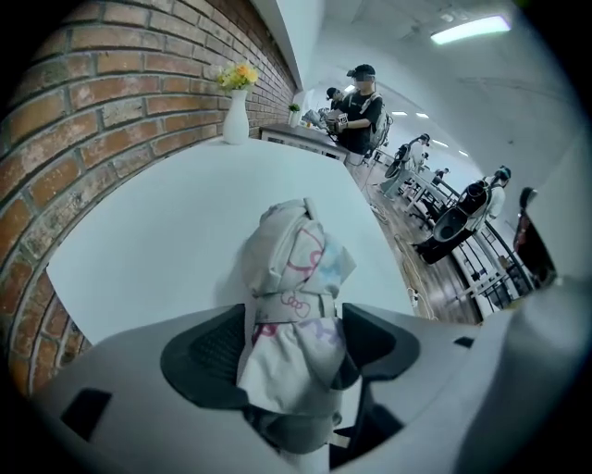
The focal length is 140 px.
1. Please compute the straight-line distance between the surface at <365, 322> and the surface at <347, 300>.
9.8cm.
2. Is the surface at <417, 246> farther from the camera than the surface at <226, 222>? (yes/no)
Yes.
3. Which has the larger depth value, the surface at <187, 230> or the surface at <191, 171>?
The surface at <191, 171>.
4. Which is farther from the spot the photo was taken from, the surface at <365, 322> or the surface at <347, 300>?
The surface at <347, 300>.
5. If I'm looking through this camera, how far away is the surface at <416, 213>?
297.5cm.
